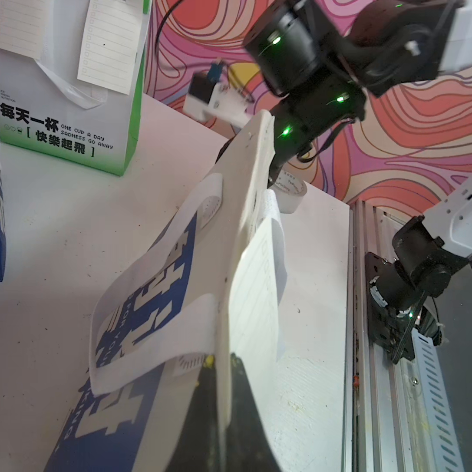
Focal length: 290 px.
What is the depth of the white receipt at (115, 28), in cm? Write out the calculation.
Real size ≈ 7.2 cm
Edge pixels: (85, 25), (140, 32)
Size in the image = √((140 − 85)² + (32 − 25)²) = 55 px
Depth = focal length × real size / size in the image = 290 × 7.2 / 55 = 38.0 cm
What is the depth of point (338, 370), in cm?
39.0
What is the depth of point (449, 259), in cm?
41.6
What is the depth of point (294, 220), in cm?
59.8
